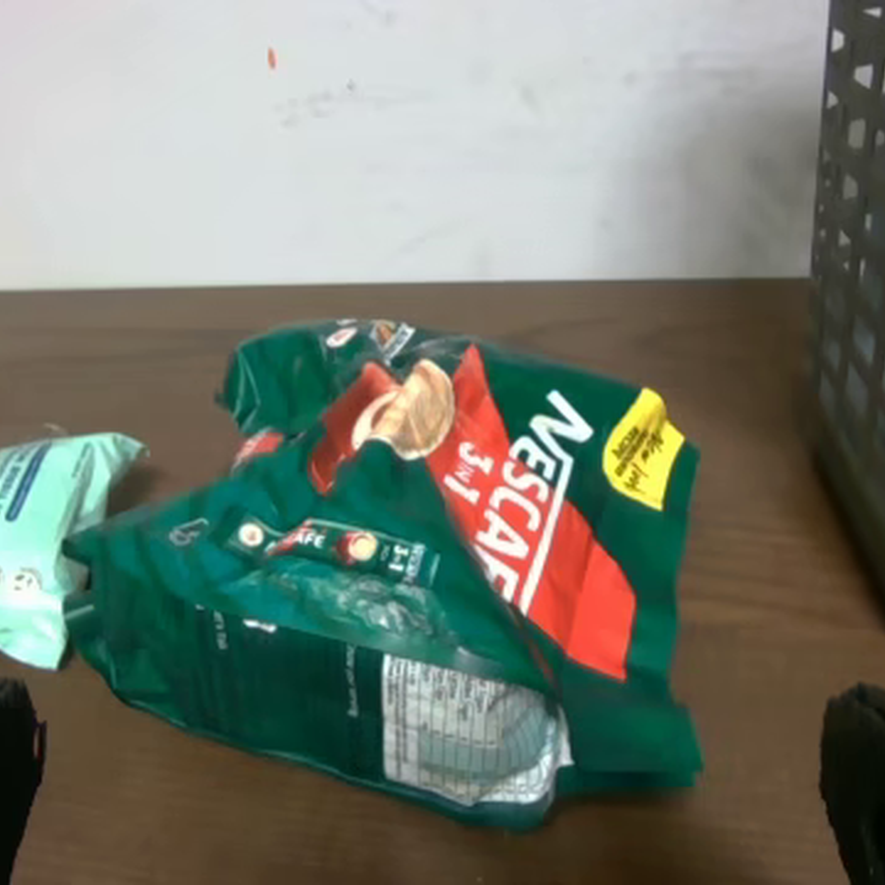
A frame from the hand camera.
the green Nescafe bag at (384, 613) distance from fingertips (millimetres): 139
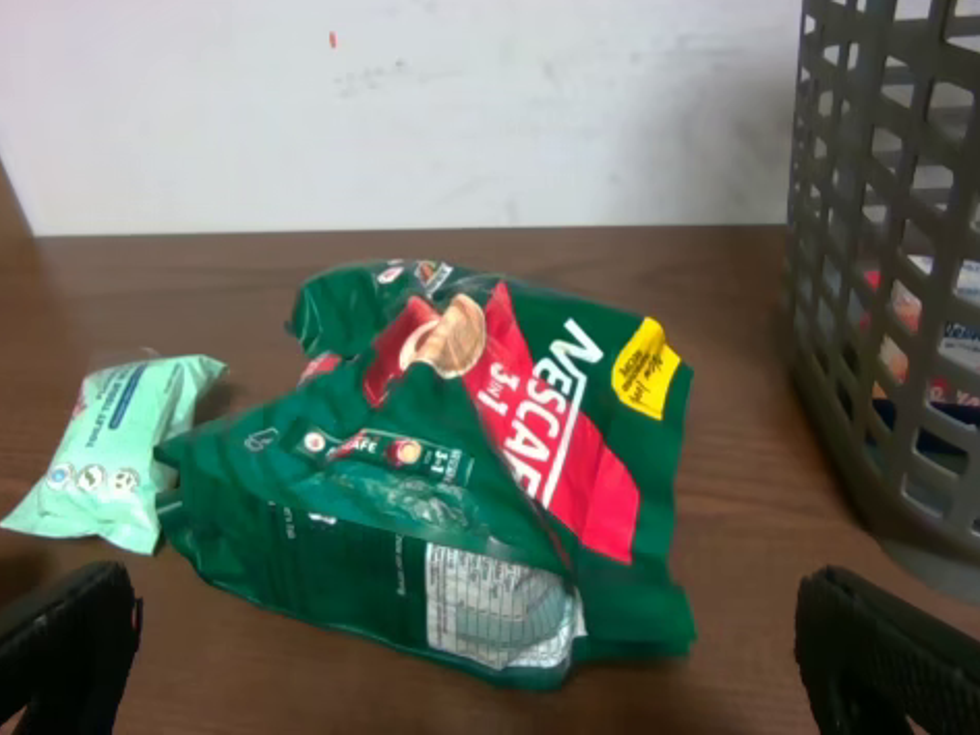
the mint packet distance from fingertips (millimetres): 293
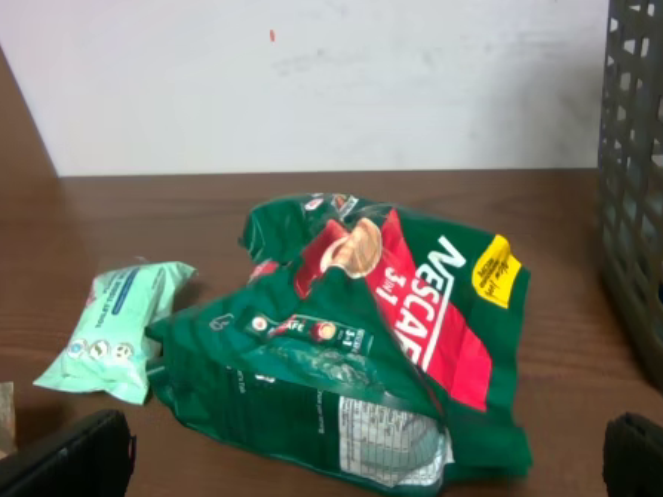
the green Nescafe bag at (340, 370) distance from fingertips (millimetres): 139
